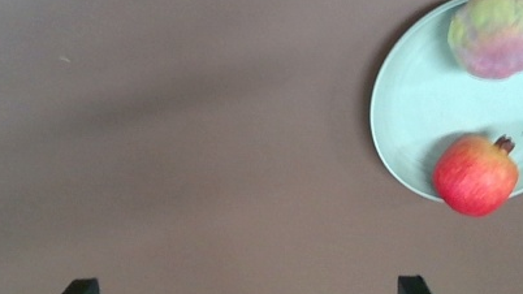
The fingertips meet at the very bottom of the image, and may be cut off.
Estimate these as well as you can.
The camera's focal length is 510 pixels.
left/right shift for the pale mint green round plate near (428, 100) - Right: 15.9 cm
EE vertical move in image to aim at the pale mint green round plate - Up
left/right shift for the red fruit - Right: 19.7 cm
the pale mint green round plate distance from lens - 49.9 cm
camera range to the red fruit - 47.7 cm
